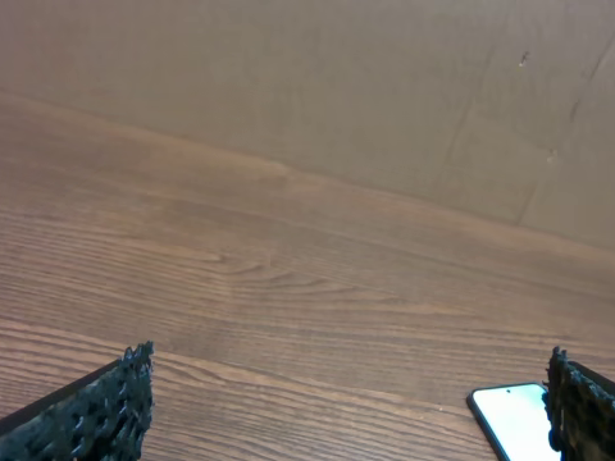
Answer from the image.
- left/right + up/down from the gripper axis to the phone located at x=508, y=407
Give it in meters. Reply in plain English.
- It's 0.119 meters to the right and 0.189 meters down in the gripper's frame.
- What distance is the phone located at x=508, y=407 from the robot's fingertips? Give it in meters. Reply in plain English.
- Something like 0.272 meters.
